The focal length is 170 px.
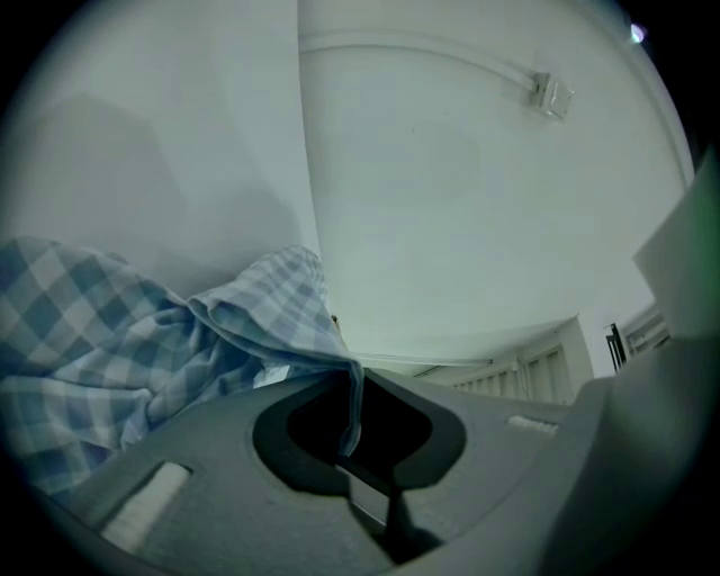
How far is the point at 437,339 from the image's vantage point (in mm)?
1153

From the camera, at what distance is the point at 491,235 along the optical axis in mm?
431

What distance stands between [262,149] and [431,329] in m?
1.130

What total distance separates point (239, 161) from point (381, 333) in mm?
1175

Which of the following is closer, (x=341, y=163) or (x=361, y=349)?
(x=341, y=163)

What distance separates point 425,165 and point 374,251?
299 millimetres

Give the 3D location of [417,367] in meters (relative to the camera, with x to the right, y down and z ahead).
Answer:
(1.160, 1.527, 2.910)

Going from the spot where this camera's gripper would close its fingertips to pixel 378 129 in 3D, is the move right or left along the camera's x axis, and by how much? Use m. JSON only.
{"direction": "right", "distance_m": 0.039}

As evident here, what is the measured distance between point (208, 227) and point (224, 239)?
2.3 cm

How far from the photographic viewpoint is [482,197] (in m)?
0.351

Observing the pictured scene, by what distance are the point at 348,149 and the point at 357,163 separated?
0.039 metres

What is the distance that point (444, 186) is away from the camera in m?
0.353

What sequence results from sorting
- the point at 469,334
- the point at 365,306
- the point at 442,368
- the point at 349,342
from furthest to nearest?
the point at 442,368, the point at 349,342, the point at 469,334, the point at 365,306

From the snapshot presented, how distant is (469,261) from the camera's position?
527mm

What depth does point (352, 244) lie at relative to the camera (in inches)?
21.36

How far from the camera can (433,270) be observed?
0.591 m

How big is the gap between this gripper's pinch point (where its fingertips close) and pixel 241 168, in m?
0.226

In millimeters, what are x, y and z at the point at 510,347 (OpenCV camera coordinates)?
(1415, 561, 1197)

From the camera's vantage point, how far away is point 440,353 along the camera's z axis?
4.831 feet

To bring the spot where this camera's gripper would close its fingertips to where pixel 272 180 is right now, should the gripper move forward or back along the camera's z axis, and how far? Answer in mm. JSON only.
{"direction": "forward", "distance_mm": 93}

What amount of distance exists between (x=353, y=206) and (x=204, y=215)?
377 millimetres

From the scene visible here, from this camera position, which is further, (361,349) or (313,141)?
(361,349)

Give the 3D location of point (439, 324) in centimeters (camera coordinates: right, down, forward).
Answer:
(50.0, 23.2, 95.0)

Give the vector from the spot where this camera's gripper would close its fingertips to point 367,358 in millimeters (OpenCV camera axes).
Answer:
(112, 716, 1615)

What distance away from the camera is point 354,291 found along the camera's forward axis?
77.0 cm

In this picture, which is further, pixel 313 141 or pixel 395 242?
pixel 395 242

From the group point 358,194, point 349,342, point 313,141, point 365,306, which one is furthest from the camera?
point 349,342
